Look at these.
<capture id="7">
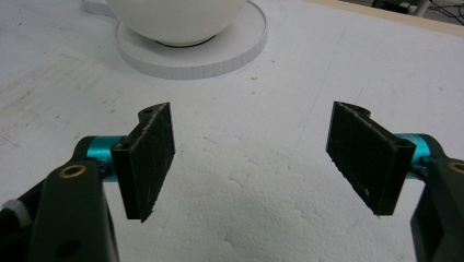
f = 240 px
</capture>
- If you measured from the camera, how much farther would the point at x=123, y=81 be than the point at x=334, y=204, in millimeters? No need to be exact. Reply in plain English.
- The gap is 69mm.
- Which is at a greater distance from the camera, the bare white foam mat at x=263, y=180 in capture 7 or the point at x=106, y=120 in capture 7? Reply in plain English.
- The point at x=106, y=120 in capture 7 lies farther out.
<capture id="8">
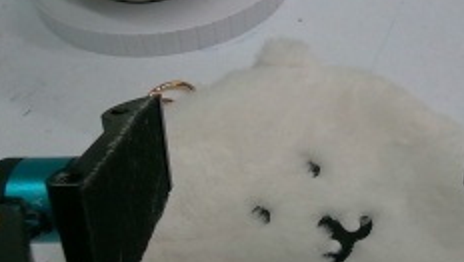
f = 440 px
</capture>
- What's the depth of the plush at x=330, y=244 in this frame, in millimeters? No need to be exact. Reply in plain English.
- Its depth is about 165mm.
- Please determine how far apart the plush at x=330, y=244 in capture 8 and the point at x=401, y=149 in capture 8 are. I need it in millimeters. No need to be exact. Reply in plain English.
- Best guess: 57mm.
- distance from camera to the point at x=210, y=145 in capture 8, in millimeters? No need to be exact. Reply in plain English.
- Roughly 205mm.
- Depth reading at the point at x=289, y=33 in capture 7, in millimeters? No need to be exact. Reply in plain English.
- It's 274mm away.
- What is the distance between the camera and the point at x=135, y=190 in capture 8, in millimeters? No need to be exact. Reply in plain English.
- 94mm, roughly.
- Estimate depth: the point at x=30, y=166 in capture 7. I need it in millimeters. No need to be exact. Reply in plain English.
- Depth: 164mm.
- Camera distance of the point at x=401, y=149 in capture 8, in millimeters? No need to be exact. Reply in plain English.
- Its depth is about 187mm.
